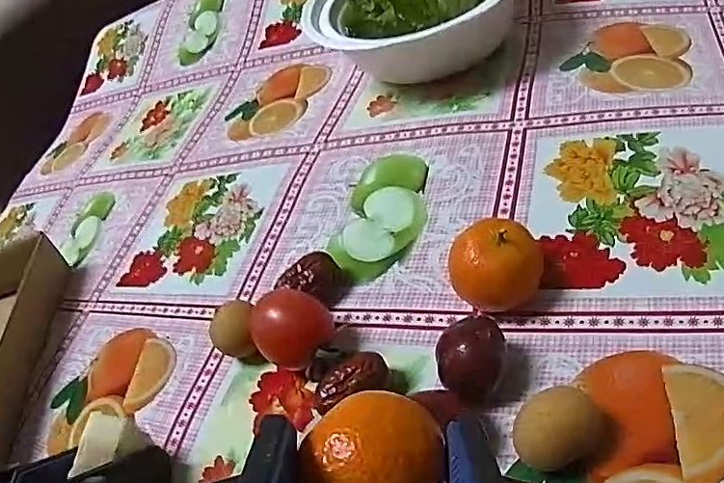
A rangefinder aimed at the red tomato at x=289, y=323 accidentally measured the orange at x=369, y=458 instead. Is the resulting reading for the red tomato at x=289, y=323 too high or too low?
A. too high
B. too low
B.
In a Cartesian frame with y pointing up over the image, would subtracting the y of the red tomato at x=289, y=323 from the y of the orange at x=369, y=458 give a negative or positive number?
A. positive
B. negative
B.
